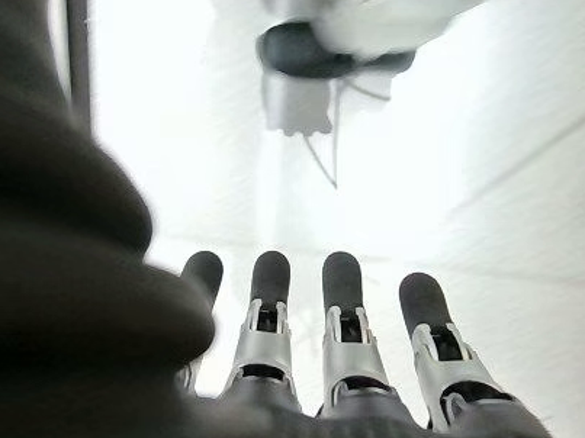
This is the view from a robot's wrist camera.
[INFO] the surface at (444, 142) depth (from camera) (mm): 550
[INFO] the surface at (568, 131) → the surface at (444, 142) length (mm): 136
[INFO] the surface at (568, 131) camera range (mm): 535
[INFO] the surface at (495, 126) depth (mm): 543
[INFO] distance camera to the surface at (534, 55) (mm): 521
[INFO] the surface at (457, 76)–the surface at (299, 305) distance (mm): 343
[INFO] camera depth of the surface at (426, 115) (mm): 545
